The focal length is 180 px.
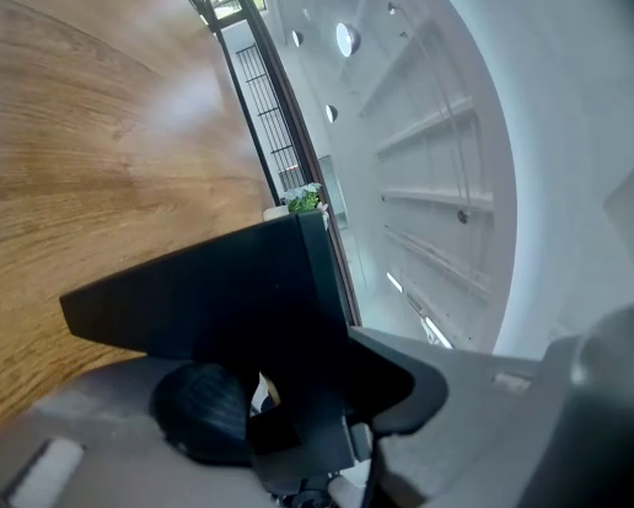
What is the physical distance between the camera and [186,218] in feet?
0.622

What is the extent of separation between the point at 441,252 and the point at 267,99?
20.560 feet

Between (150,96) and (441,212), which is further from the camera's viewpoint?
(441,212)

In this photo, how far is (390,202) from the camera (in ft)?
18.312

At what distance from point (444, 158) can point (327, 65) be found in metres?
4.423

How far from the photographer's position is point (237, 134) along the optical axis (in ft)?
1.466

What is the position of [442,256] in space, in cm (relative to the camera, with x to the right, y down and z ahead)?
(289.7, 10.3, 394.9)

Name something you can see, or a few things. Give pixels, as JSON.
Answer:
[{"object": "phone", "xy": [226, 297]}]

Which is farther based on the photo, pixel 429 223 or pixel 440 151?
pixel 429 223

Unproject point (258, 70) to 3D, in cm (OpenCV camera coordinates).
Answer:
(-174.4, -597.0, 419.6)

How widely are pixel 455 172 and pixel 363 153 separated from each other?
328.5cm

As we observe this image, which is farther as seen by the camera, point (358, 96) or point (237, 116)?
point (358, 96)

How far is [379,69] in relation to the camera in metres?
2.967

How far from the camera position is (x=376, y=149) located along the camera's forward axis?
5171 millimetres

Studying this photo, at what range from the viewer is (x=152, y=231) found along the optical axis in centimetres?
13.6

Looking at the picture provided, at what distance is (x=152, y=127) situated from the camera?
13.9 centimetres

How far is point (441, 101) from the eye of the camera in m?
2.218

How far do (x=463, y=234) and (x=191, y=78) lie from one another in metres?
4.222
